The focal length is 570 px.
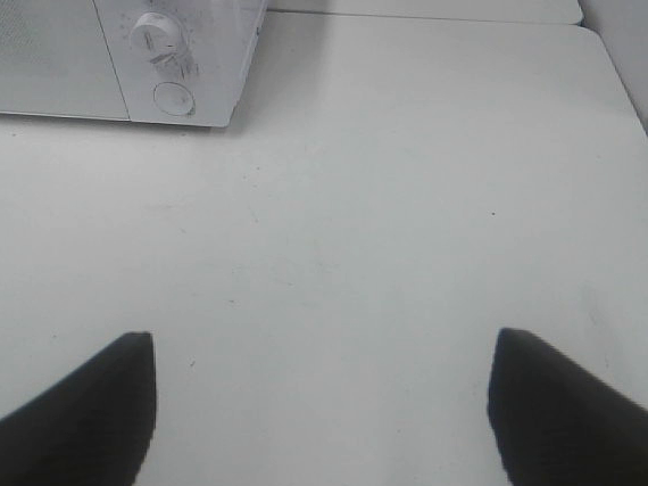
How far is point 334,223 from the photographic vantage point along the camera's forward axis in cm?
47.3

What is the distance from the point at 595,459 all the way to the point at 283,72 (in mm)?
576

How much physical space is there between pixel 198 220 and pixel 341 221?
12.0 cm

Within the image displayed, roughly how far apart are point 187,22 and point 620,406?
0.434 meters

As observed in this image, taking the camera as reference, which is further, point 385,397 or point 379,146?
point 379,146

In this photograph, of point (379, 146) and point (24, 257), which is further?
point (379, 146)

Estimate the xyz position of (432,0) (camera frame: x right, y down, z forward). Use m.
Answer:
(0.137, -0.306, 0.711)

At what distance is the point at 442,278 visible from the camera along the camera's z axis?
17.30 inches

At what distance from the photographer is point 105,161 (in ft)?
1.700

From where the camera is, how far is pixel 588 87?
603 millimetres

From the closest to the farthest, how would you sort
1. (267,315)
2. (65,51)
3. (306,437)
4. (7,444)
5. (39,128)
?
1. (7,444)
2. (306,437)
3. (267,315)
4. (65,51)
5. (39,128)

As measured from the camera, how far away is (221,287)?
1.415 feet

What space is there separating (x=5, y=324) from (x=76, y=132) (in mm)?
212

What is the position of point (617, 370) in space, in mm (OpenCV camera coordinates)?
(200, 87, 394)

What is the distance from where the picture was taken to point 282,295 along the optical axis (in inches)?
16.82

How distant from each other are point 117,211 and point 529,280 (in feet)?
1.111

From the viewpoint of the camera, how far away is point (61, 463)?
8.0cm

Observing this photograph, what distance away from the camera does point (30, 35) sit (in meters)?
0.467

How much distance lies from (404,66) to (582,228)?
266 millimetres

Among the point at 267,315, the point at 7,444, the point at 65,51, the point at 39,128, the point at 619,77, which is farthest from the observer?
the point at 619,77

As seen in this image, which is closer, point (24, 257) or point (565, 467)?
point (565, 467)

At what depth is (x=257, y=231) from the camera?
1.529 feet

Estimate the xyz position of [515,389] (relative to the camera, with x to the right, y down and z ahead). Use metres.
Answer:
(0.036, 0.028, 0.109)
